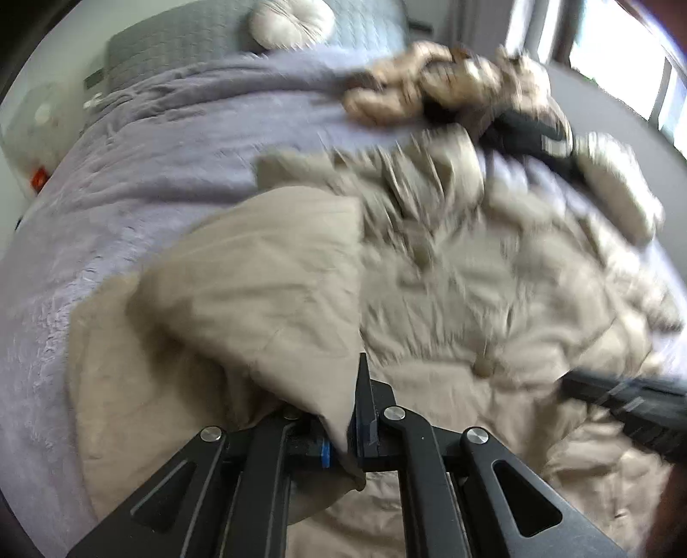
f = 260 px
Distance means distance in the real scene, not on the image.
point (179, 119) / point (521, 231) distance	0.826 m.
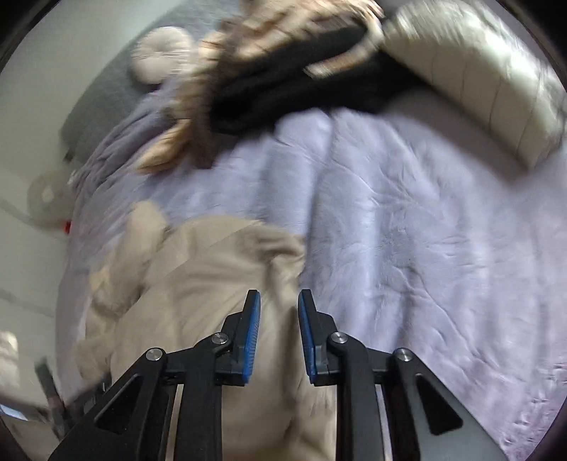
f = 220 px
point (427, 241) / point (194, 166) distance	0.359 m.
